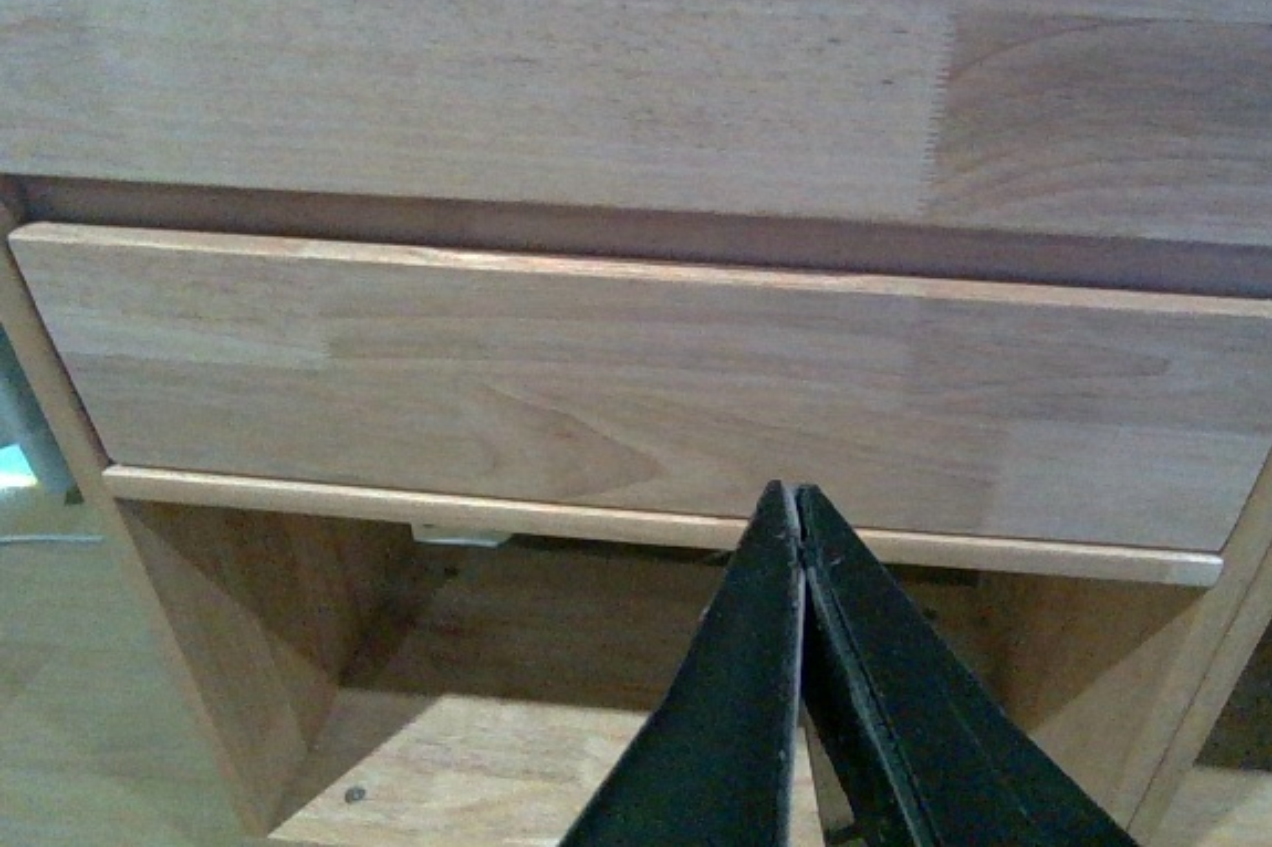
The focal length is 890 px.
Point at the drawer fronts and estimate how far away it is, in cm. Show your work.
Location: (666, 385)
Endpoints: (67, 365), (1270, 445)
Apparent span = sqrt((1270 - 67)^2 + (445 - 365)^2) = 1206 px
Real span: about 54.5 cm
Distance from the camera = focal length * real span / apparent span = 890 * 54.5 / 1206 = 40.2 cm
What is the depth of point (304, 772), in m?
0.677
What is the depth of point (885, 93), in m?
0.308
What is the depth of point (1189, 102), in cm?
30.0
